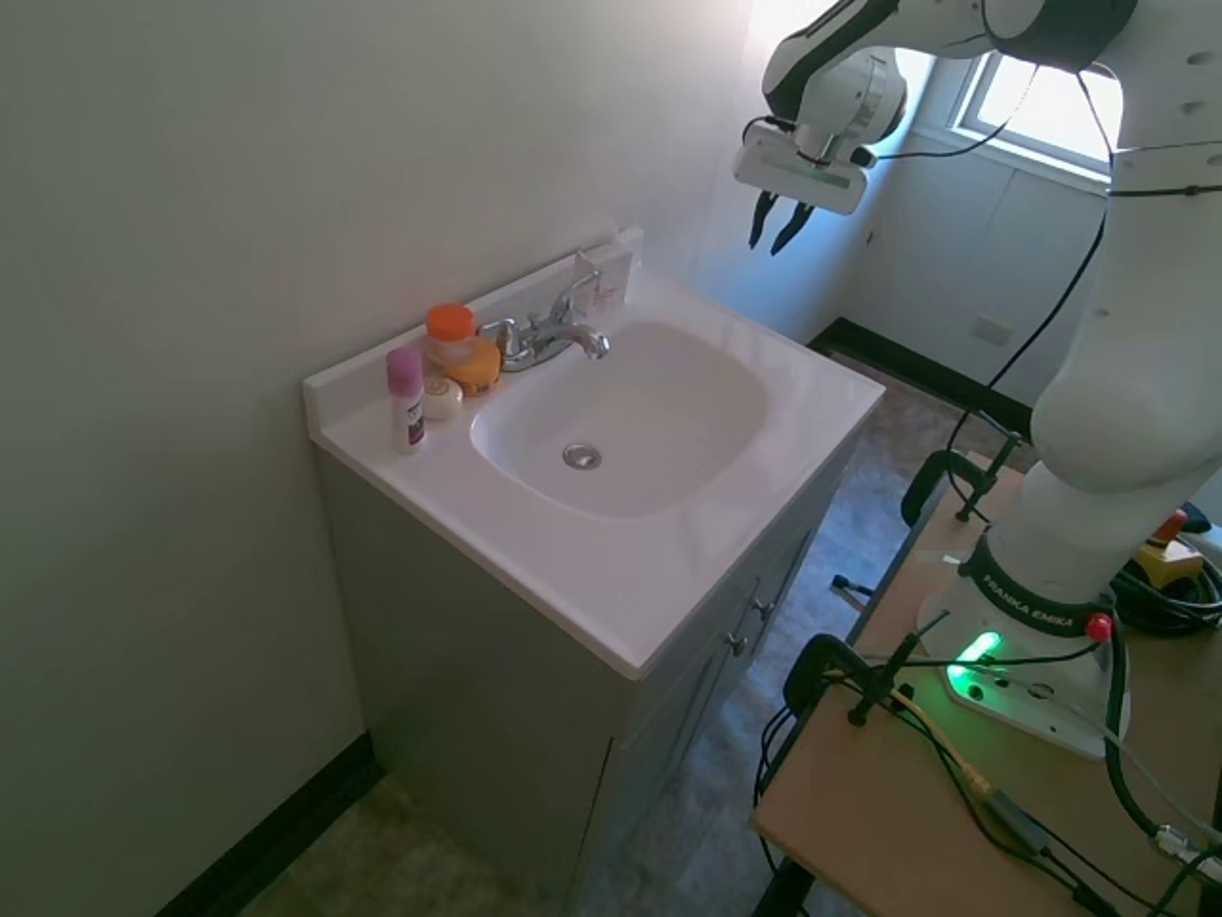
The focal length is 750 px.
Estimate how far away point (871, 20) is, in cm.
75.7
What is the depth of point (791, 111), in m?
0.916
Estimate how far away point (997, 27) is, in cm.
69.5
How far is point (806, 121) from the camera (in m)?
0.930
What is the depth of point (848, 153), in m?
1.050
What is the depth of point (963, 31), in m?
0.712
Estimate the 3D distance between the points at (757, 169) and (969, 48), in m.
0.379
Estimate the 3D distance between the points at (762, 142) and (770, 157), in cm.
2.7
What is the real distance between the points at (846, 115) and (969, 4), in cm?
23.1
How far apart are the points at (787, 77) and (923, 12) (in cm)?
18.6
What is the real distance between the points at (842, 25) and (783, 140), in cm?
26.9
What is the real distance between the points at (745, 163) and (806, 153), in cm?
8.6
